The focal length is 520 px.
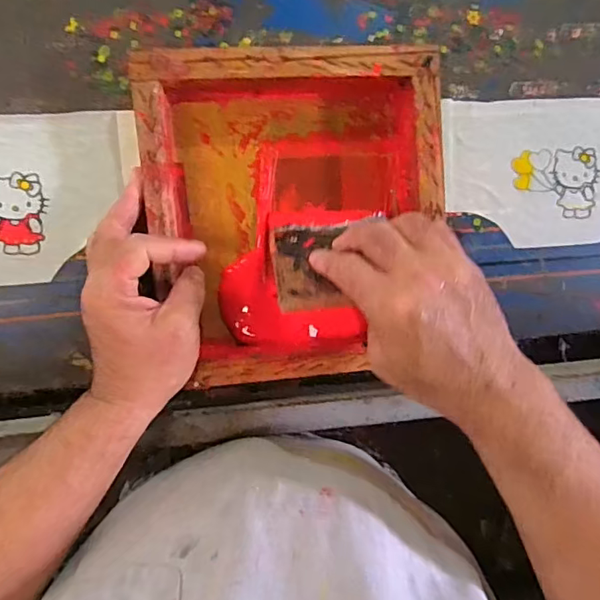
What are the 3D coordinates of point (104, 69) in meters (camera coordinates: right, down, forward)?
(-0.160, -0.189, 0.426)

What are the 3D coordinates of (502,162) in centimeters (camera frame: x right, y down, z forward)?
(18.3, -12.4, 47.1)

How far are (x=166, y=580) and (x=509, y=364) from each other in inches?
9.82

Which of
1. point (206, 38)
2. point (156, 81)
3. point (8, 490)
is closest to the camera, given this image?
point (8, 490)

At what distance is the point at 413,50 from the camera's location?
410 millimetres

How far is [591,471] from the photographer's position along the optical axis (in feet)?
1.049

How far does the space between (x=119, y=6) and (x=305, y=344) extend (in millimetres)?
316

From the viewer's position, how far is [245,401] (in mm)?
444

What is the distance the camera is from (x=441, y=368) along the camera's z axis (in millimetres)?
326

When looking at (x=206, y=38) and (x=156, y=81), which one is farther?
(x=206, y=38)

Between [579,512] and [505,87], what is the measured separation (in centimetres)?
35.5

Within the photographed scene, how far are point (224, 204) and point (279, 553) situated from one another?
275 mm

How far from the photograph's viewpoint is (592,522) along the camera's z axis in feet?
1.037

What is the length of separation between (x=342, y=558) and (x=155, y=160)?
0.996 ft

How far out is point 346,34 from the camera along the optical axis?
1.476 feet

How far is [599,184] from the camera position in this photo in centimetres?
48.7

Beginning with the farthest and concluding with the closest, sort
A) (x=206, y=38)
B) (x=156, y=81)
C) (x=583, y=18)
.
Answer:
(x=583, y=18)
(x=206, y=38)
(x=156, y=81)

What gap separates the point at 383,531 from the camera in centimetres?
35.0

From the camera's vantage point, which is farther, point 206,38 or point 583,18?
point 583,18

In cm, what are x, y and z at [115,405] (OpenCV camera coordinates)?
(-12.7, 7.3, 35.9)

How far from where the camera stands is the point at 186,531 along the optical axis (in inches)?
13.62

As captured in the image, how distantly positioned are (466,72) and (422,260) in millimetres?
229

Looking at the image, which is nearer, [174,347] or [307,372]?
[174,347]
